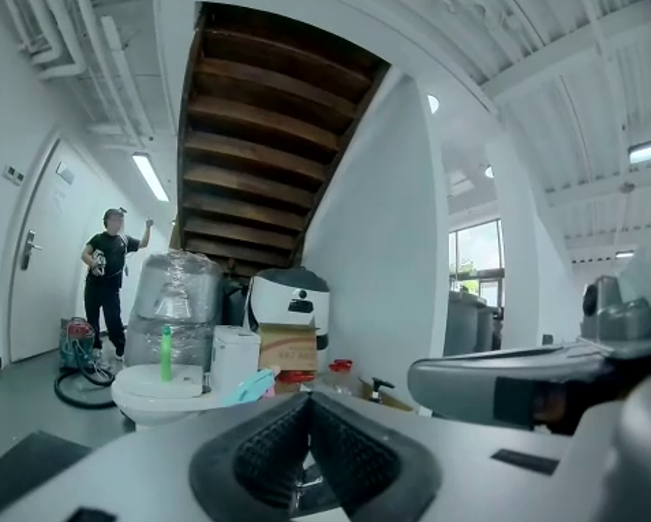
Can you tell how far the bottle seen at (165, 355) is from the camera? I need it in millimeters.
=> 630
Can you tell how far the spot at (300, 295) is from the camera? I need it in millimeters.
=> 1233
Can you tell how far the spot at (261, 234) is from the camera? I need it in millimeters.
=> 2088
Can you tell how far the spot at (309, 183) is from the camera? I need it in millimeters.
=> 1818
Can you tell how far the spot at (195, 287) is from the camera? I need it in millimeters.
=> 1080
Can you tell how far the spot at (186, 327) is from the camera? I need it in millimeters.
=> 990
